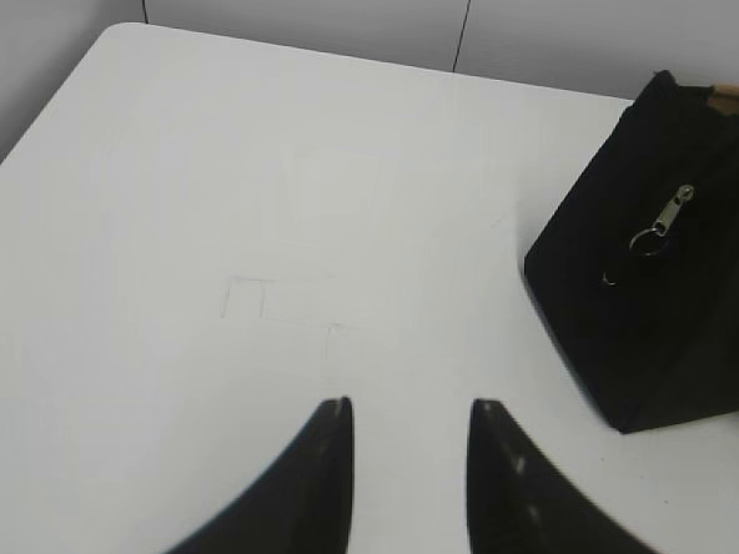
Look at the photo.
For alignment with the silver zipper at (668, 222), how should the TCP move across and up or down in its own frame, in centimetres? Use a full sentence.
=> The gripper should go 15.1 cm to the right and 2.2 cm down.
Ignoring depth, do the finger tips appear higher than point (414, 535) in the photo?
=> Yes.
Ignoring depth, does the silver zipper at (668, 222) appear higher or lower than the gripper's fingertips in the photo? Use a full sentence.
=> The silver zipper at (668, 222) is higher in the photo.
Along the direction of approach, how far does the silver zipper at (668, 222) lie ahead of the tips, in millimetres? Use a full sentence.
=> The forward distance from the fingertips along the gripper's axis to the silver zipper at (668, 222) is 249 mm.
